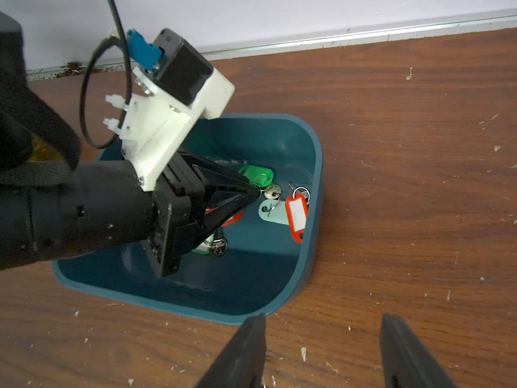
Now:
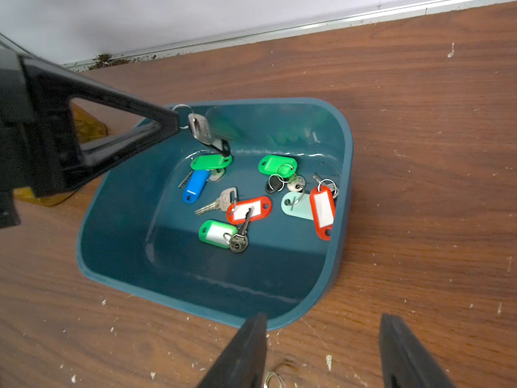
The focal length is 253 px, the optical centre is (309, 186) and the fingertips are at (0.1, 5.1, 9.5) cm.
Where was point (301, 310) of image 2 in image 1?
[273, 306]
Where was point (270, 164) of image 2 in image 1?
[248, 174]
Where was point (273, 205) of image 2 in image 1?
[250, 212]
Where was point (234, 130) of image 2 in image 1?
[213, 142]
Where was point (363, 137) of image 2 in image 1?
[333, 149]
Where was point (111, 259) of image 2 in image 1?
[89, 267]
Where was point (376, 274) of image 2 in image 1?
[345, 272]
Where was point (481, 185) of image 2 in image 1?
[433, 190]
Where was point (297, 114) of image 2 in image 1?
[272, 128]
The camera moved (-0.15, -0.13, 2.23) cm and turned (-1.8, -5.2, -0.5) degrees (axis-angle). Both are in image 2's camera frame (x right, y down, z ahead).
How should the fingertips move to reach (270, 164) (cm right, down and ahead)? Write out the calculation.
Same point in image 1: (248, 174)
Lens distortion: small
With the camera's turn undone = (248, 174) rotated by (1.8, 5.2, 0.5) degrees = (272, 166)
Disparity in x = 272 - 270 = 2 px, too small to triangulate
Depth by eye ≈ 26.9 cm
Right of the camera = (x - centre x) · depth / focal length = (270 - 309) · 26.9 / 253 = -4.1 cm
Down from the camera = (y - centre y) · depth / focal length = (164 - 186) · 26.9 / 253 = -2.3 cm
From the fingertips = (right, down, depth) - fingertips = (-4.1, -2.3, 26.9) - (0.1, 5.1, 9.5) = (-4.2, -7.4, 17.4) cm
Between the fingers? no
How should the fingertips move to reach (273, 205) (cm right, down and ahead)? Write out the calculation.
Same point in image 1: (250, 212)
Lens distortion: small
With the camera's turn undone = (250, 212) rotated by (1.8, 5.2, 0.5) degrees = (274, 203)
Disparity in y = 203 - 205 = -2 px, too small to triangulate
Depth by eye ≈ 26.3 cm
Right of the camera ≈ -3.8 cm
Down from the camera ≈ 1.8 cm
From the fingertips = (right, down, depth) - fingertips = (-3.8, 1.8, 26.3) - (0.1, 5.1, 9.5) = (-3.9, -3.3, 16.8) cm
Between the fingers? no
